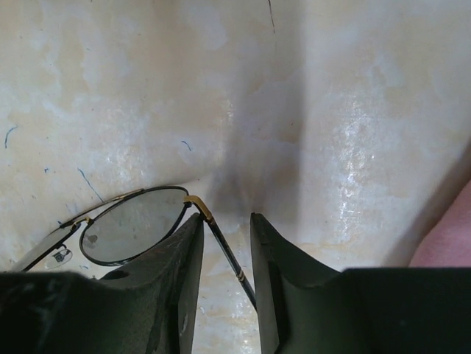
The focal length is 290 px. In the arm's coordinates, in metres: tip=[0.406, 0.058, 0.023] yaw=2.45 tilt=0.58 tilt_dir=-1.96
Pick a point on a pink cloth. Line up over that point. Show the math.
Pink cloth: pixel (445, 247)
Going straight down, the gripper lands at: (231, 212)
Error right in the image ≈ 0.099 m
Error up in the image ≈ 0.000 m
Image right, in the arm's axes = (cos(yaw), sin(yaw)) = (cos(2.45), sin(2.45)) = (-0.770, 0.638)
Image up, in the arm's axes = (-sin(yaw), cos(yaw)) = (-0.638, -0.770)
Move = error right × image right + error up × image up = 0.099 × (-0.770, 0.638) + 0.000 × (-0.638, -0.770) = (-0.076, 0.063) m
Target = tip + move = (0.406, 0.058) + (-0.076, 0.063) = (0.330, 0.121) m
Distance to move = √((-0.076)² + 0.063²) = 0.099 m
Already lined up (within 0.02 m)? 0.099 ≥ 0.02, so no
